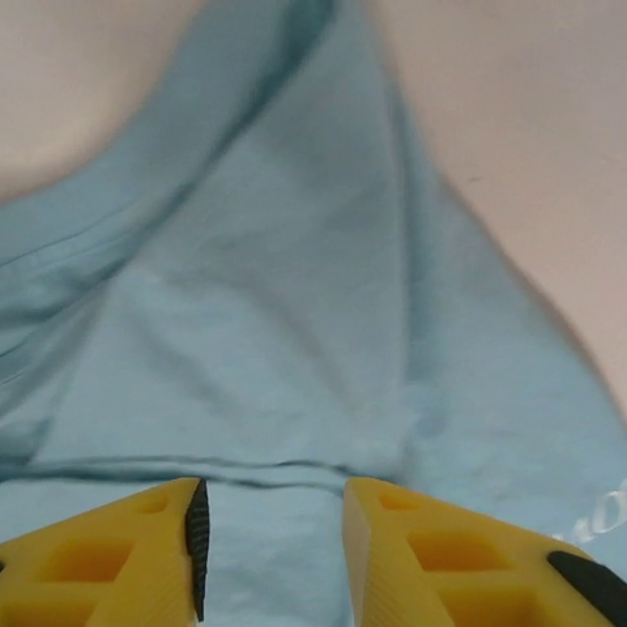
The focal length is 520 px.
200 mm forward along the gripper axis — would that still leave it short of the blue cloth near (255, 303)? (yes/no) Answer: no
